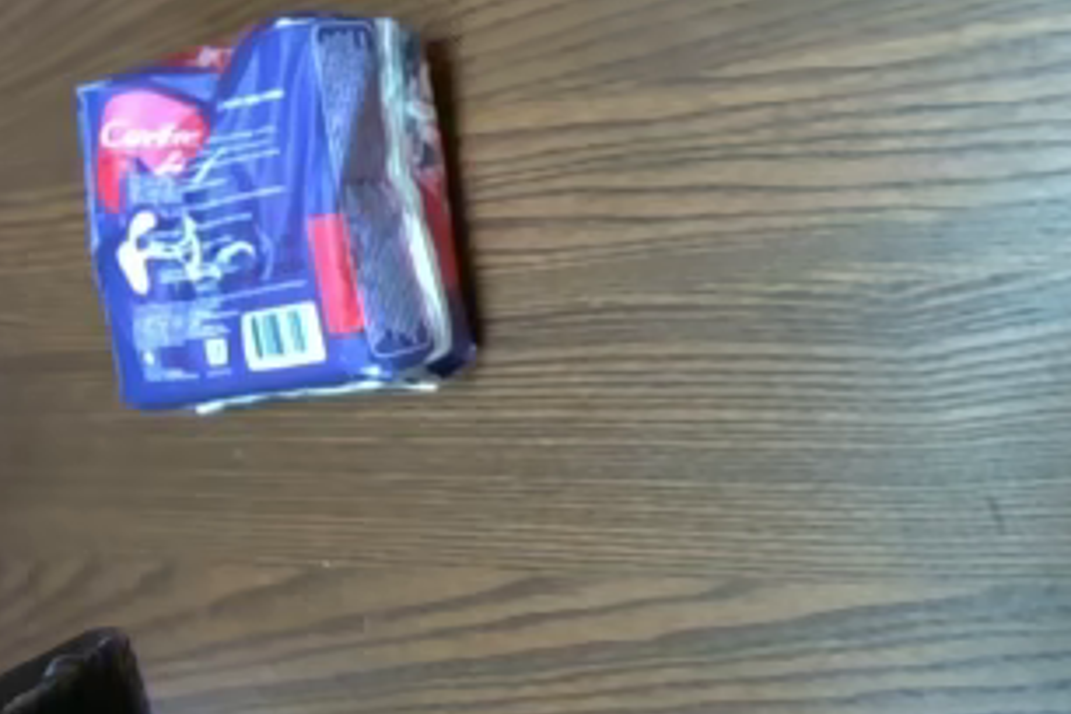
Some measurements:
> will need to grip the purple packet, how wide is it
In cm, please. Digits only.
13.0
